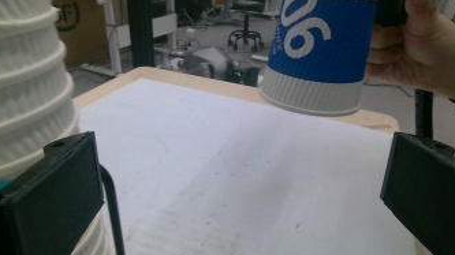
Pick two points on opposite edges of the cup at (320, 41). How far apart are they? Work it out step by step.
Actual size ≈ 6.4 cm
Opposite edges: (274, 33), (368, 50)
Size in the image = √((368 - 274)² + (50 - 33)²) = 96 px
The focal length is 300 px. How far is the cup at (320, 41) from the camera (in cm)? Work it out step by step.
Distance from the camera = focal length · actual size / size in the image = 300 · 6.4 / 96 = 20.0 cm
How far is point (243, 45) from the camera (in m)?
3.232
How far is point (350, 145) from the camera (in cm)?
45.4
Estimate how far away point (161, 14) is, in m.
2.647
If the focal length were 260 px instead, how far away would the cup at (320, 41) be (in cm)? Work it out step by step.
Distance from the camera = focal length · actual size / size in the image = 260 · 6.4 / 96 = 17.3 cm
